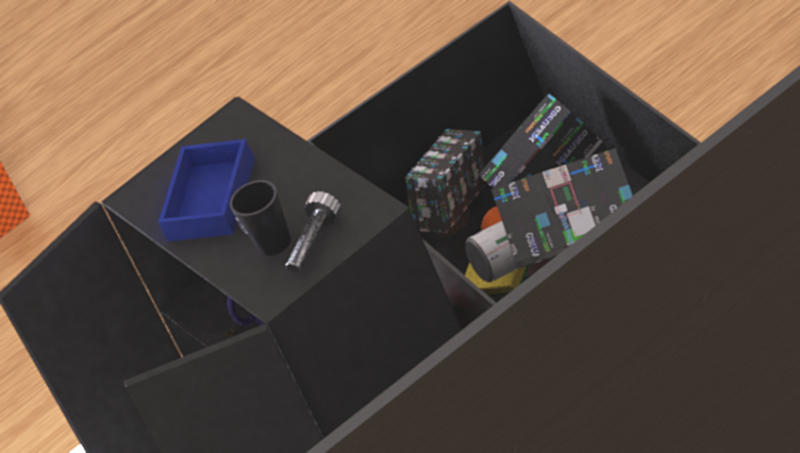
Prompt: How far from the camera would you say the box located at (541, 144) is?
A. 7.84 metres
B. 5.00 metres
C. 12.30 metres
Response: B.

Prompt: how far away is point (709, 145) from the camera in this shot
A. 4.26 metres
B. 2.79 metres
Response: A.

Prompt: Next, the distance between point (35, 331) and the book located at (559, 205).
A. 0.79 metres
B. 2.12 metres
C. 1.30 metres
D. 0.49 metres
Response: A.

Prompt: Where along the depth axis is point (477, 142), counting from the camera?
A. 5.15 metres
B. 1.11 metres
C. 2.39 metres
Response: A.

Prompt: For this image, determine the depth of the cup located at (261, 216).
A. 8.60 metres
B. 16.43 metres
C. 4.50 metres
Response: C.

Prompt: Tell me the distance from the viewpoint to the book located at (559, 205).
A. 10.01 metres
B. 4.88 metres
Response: B.

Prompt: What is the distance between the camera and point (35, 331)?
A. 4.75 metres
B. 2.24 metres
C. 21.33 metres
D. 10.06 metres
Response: A.

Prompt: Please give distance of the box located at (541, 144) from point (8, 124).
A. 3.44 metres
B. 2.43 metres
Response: B.

